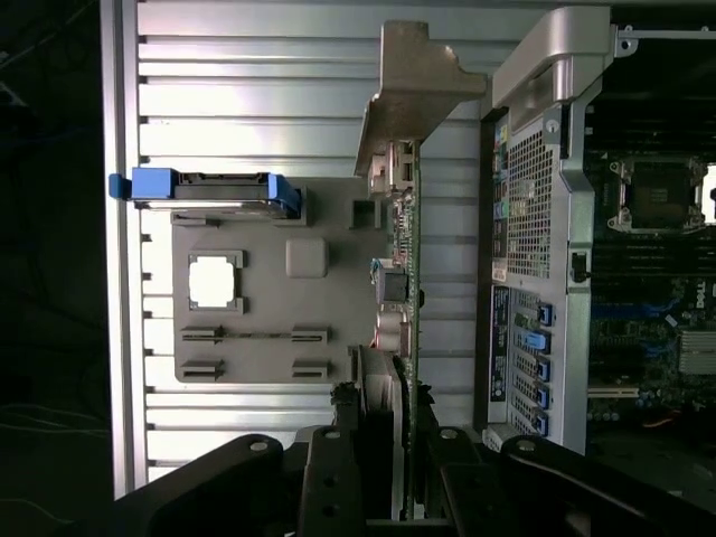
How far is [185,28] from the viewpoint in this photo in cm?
44.1

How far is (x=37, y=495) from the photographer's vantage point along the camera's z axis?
1.38 meters

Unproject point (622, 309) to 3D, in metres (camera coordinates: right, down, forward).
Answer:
(0.269, 0.036, 0.442)

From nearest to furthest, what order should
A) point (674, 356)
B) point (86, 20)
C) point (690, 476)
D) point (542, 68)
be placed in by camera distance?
point (542, 68)
point (690, 476)
point (674, 356)
point (86, 20)

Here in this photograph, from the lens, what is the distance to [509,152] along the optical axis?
39.4cm

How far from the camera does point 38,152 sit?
1305 mm

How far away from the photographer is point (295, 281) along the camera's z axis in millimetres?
451

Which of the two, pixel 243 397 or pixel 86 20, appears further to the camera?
pixel 86 20

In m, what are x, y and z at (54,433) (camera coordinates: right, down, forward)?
(-0.941, 0.496, 1.353)

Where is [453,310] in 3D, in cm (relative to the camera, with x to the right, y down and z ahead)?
(10.1, 3.8, 46.0)

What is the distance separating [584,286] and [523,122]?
0.507 ft

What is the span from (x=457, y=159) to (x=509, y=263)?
4.94 inches

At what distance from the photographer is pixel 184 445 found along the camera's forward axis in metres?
0.47

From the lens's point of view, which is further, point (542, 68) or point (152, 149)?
point (152, 149)

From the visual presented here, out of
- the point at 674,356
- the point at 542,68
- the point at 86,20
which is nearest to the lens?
the point at 542,68

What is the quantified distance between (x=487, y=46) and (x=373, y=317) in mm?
297

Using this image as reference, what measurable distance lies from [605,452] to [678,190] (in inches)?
10.46

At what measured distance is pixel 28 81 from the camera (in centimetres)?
130.0

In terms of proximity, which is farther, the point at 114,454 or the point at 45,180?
the point at 45,180

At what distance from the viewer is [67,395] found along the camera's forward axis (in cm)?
133.9

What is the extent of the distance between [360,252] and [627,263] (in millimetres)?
268

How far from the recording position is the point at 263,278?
45.0cm

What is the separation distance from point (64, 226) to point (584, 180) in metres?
1.45
